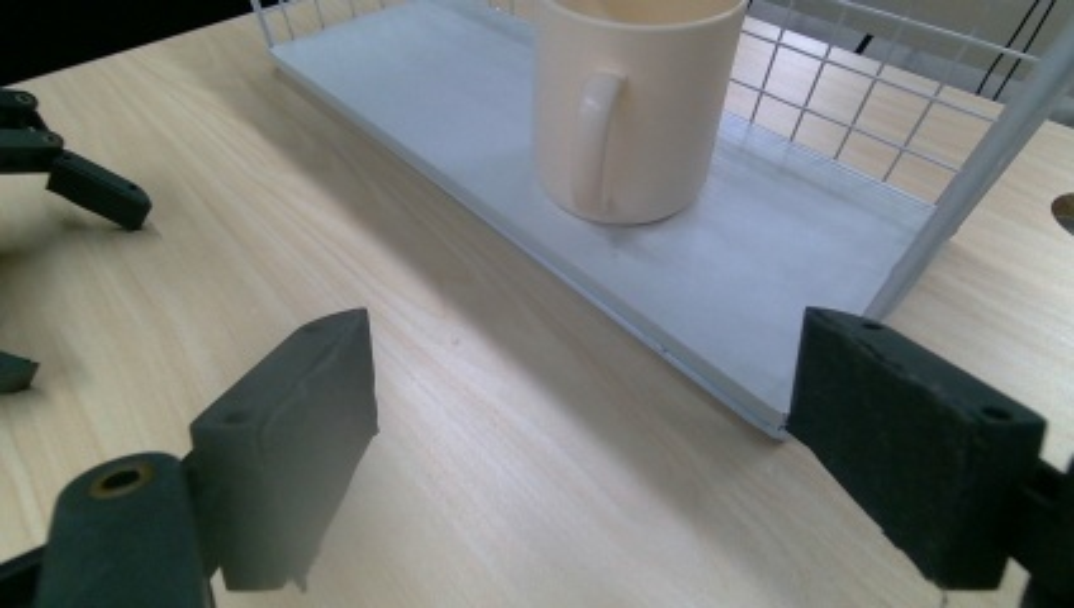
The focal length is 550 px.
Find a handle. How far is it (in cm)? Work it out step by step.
Location: (601, 89)
Opposite edges: (584, 210), (603, 75)
Size in the image = √((603 - 584)² + (210 - 75)²) = 136 px
Actual size ≈ 4.8 cm
Distance = focal length × actual size / size in the image = 550 × 4.8 / 136 = 19.4 cm
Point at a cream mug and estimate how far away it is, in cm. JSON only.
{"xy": [637, 57], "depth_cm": 19.1}
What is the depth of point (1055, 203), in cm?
29.0
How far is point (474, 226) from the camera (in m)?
0.278
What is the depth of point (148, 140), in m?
0.329
